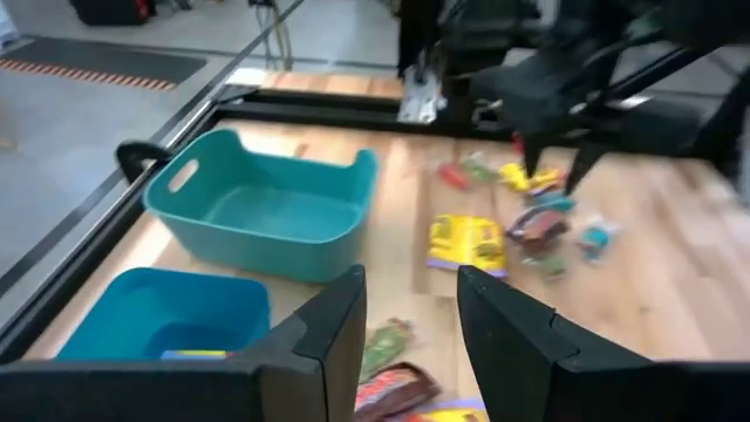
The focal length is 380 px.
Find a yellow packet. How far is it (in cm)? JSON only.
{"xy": [464, 236], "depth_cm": 41.3}
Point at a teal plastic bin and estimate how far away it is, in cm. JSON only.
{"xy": [264, 215], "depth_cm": 43.3}
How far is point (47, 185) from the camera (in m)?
1.761
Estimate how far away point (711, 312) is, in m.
0.357
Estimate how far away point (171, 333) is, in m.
0.328
